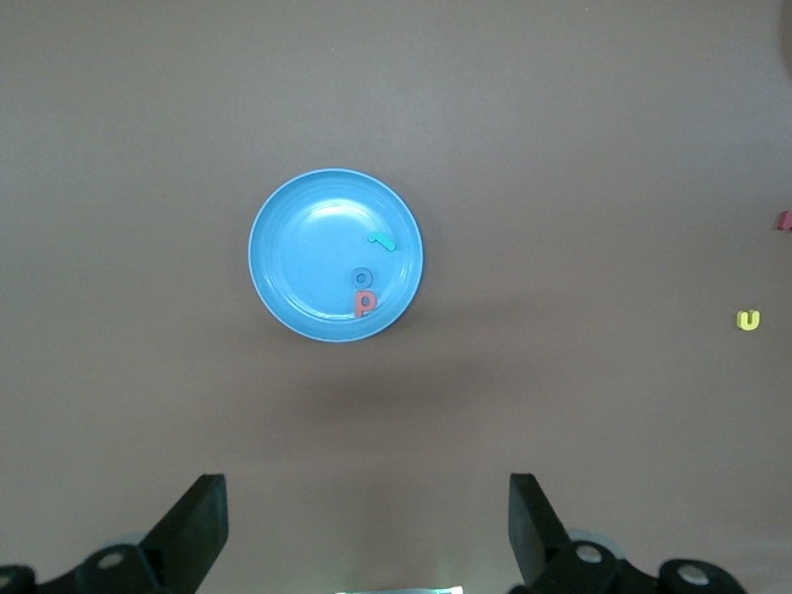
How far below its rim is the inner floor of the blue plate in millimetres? 18 mm
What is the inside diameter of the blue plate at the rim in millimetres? 185 mm
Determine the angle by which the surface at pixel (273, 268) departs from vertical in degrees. 64°
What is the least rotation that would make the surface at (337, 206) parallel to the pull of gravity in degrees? 88°
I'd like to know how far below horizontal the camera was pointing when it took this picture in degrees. 80°
